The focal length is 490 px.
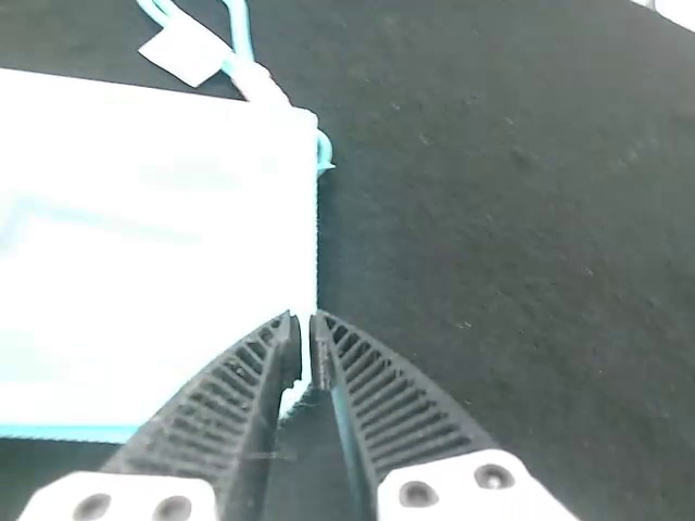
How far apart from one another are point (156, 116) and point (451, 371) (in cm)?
15.2

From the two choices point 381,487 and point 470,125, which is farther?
point 470,125

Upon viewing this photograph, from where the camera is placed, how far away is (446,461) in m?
0.083

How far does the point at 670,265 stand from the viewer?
0.243 metres

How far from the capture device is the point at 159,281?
0.181 m

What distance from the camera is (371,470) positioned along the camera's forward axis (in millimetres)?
84

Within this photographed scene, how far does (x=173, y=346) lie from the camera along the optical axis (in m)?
0.171

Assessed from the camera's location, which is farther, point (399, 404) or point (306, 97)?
point (306, 97)

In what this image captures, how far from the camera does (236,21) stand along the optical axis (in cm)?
25.6

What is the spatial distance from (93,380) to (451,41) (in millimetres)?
248

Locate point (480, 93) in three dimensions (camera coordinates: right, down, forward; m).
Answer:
(0.075, -0.088, 0.268)

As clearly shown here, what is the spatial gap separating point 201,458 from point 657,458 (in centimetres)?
19.2

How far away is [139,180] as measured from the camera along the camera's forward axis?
0.623 feet

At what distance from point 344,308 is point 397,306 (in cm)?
2.3

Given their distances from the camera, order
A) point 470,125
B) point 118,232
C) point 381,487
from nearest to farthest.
point 381,487 < point 118,232 < point 470,125

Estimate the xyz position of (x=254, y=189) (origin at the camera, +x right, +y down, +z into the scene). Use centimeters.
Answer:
(-3.5, -2.6, 19.8)

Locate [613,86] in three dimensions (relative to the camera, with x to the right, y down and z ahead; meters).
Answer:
(0.162, -0.101, 0.295)

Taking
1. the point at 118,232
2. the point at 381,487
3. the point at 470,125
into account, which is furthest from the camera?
the point at 470,125

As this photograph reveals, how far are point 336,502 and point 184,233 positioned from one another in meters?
0.111

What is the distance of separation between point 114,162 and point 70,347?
0.071 m

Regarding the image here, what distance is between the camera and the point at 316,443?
17.3 cm

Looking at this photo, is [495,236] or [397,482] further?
[495,236]

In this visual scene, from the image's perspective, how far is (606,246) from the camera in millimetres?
240
